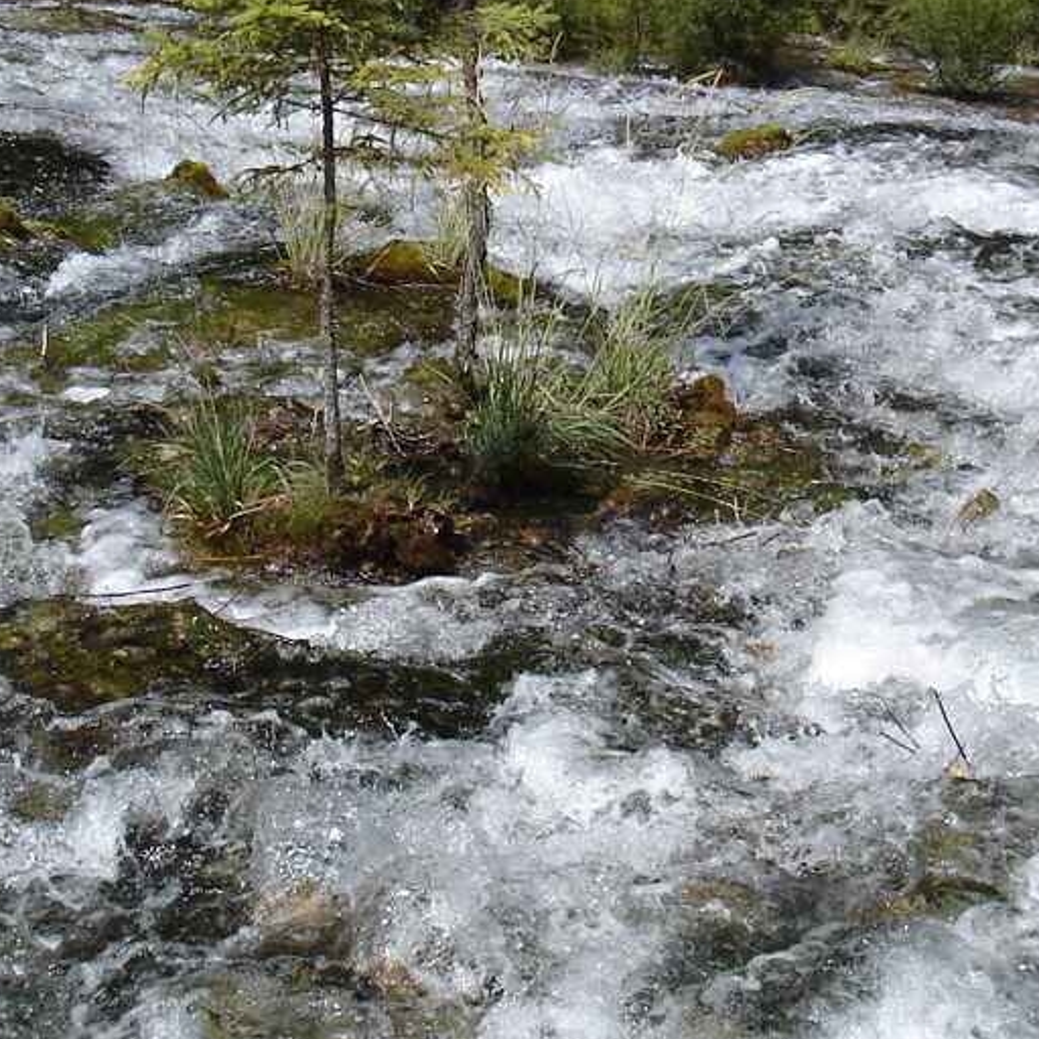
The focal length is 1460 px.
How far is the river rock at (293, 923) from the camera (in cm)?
410.2
